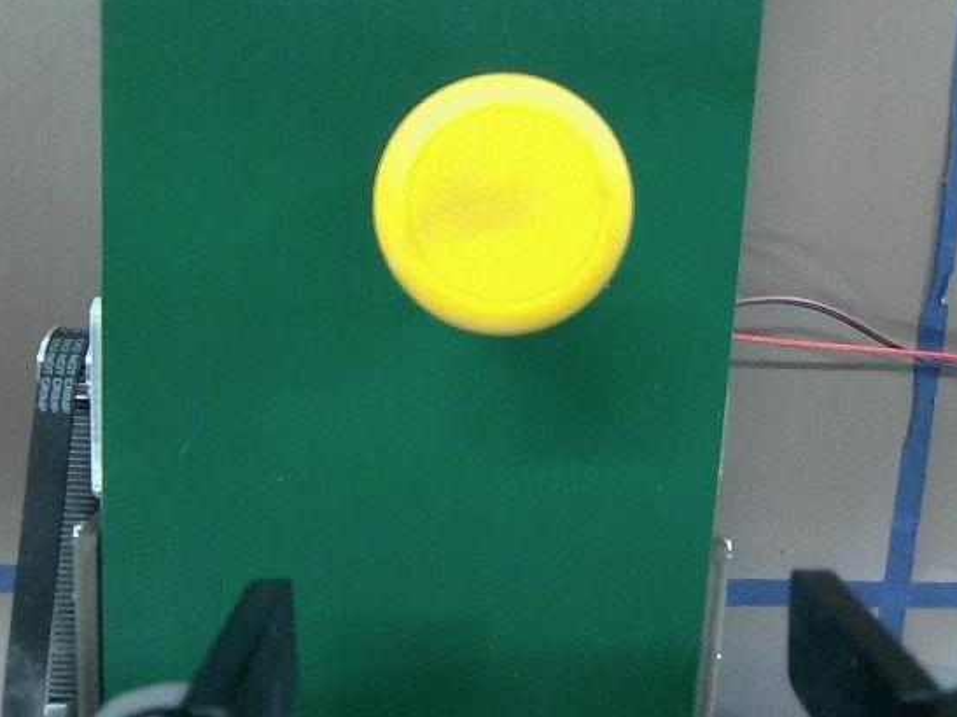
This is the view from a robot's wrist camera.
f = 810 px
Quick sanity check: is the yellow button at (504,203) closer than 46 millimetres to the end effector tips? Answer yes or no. No
